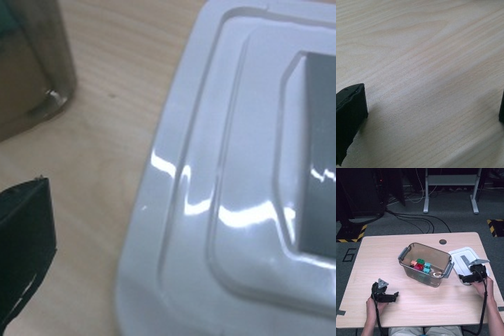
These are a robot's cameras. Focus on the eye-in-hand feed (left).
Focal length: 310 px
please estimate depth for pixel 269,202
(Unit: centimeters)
13.9
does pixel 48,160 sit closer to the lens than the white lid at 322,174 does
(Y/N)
N
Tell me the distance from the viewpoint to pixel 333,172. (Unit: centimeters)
14.1
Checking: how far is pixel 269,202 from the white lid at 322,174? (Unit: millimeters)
29
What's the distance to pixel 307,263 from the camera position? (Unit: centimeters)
12.4
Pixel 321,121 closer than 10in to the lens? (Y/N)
Y
